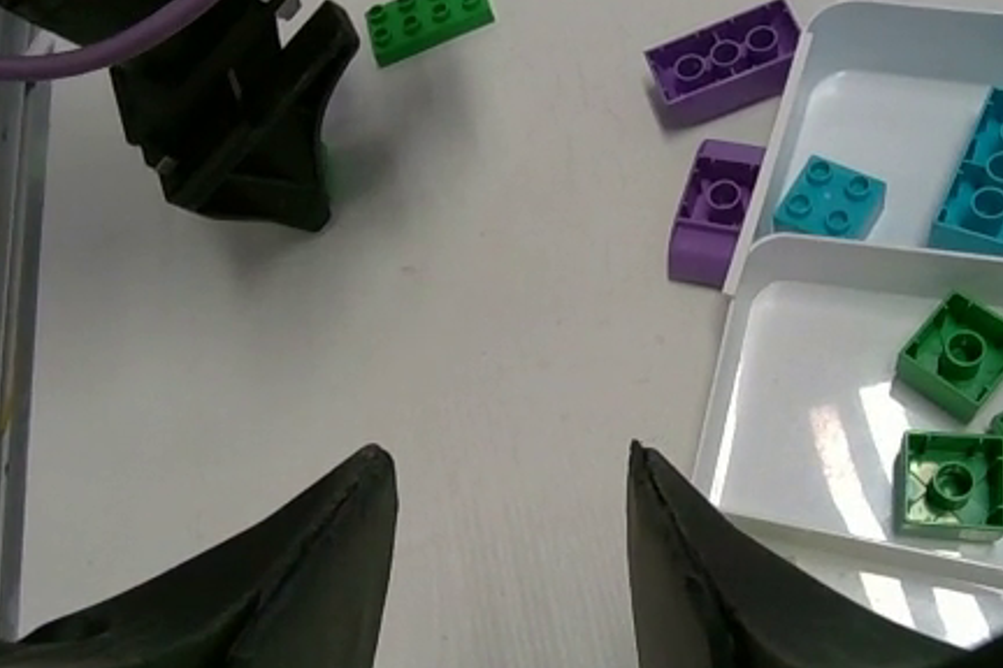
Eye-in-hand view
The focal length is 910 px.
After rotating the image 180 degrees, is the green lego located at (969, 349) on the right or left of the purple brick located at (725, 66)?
left
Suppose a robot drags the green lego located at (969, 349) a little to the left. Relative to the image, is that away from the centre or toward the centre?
toward the centre
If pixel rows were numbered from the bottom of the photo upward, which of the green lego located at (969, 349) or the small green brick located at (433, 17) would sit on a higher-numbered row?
the small green brick
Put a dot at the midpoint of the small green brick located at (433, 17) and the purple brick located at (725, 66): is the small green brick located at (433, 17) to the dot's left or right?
left
